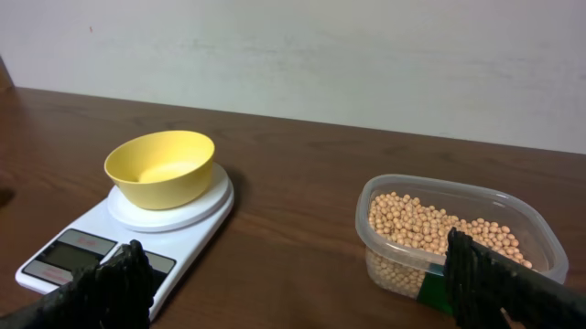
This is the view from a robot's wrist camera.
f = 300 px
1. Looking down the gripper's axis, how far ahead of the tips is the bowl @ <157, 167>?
roughly 270 mm
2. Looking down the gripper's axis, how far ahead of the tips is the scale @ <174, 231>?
roughly 186 mm
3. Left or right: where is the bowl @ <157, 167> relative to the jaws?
left
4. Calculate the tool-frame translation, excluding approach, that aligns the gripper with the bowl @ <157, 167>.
left: 171 mm, down: 92 mm
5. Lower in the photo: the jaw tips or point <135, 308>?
point <135, 308>
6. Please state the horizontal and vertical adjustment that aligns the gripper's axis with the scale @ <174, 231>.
left: 125 mm, down: 128 mm
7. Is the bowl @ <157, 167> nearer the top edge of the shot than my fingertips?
yes
